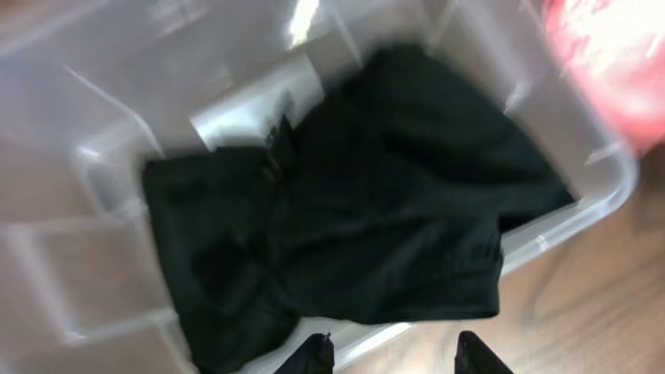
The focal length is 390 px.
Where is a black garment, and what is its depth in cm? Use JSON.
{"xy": [331, 225], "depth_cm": 27.8}
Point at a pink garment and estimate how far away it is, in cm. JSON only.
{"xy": [658, 57], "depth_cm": 32.4}
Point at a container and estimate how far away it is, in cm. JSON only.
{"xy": [138, 78], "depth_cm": 29.7}
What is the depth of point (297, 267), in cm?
27.9
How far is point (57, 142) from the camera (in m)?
0.311
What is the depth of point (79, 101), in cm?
28.4
